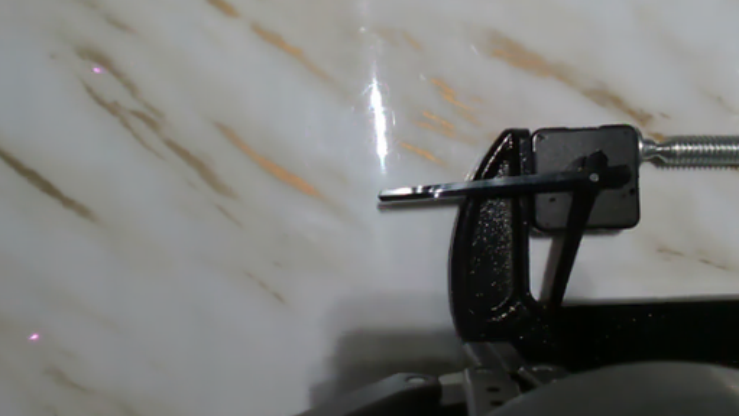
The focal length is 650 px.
Input: What's the camera's distance to the spot at (x=671, y=81) (centimetres)?
Output: 36.8 cm.
Input: Judging from the image, how far is the spot at (x=323, y=308) from the spot at (x=385, y=31) (centimetres)?
Output: 16.0 cm.
Input: What's the length of the vector from the spot at (x=252, y=301) to the spot at (x=213, y=260) (centimetres)?
Output: 3.1 cm.
